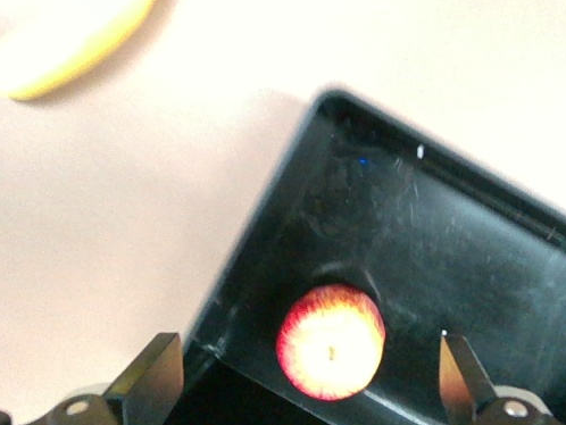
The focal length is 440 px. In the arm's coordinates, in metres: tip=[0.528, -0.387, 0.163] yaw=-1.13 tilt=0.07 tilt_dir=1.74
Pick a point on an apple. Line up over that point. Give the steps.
Apple: at (331, 338)
Where the gripper would land: (340, 257)
Offset right in the image ≈ -0.003 m
Offset up in the image ≈ -0.037 m
Image right, in the arm's axes = (cos(yaw), sin(yaw)) = (cos(-1.13), sin(-1.13)) = (0.427, -0.904)
Image up, in the arm's axes = (-sin(yaw), cos(yaw)) = (0.904, 0.427)
Move = offset right × image right + offset up × image up = -0.003 × (0.427, -0.904) + (-0.037) × (0.904, 0.427) = (-0.035, -0.013) m
Goal = tip + move = (0.528, -0.387) + (-0.035, -0.013) = (0.493, -0.400) m
Length of the move = √((-0.035)² + (-0.013)²) = 0.037 m
Lined up before moving (within 0.02 m)? 0.037 ≥ 0.02, so no
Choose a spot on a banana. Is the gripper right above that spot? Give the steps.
Banana: at (48, 51)
Where the gripper would land: (340, 257)
Offset right in the image ≈ -0.221 m
Offset up in the image ≈ 0.163 m
Image right, in the arm's axes = (cos(yaw), sin(yaw)) = (cos(-1.13), sin(-1.13)) = (0.427, -0.904)
Image up, in the arm's axes = (-sin(yaw), cos(yaw)) = (0.904, 0.427)
Move = offset right × image right + offset up × image up = -0.221 × (0.427, -0.904) + 0.163 × (0.904, 0.427) = (0.053, 0.269) m
Goal = tip + move = (0.528, -0.387) + (0.053, 0.269) = (0.581, -0.118) m
Length of the move = √(0.053² + 0.269²) = 0.274 m
Lined up (within 0.02 m)? 0.274 ≥ 0.02, so no
